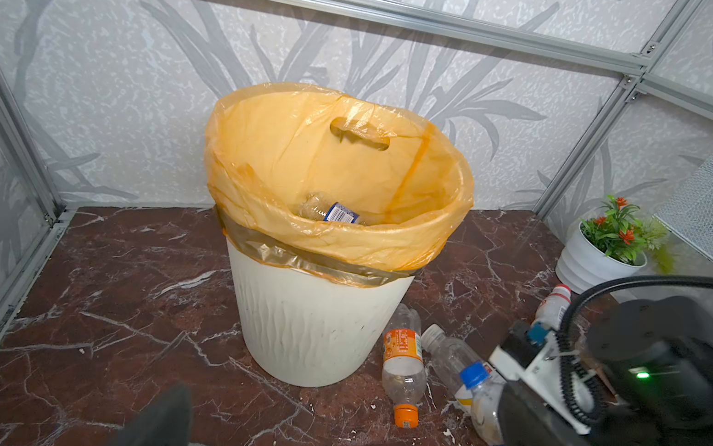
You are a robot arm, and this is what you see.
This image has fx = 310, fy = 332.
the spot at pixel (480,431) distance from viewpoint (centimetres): 42.6
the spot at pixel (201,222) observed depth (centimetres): 60.7
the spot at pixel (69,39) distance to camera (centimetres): 44.3
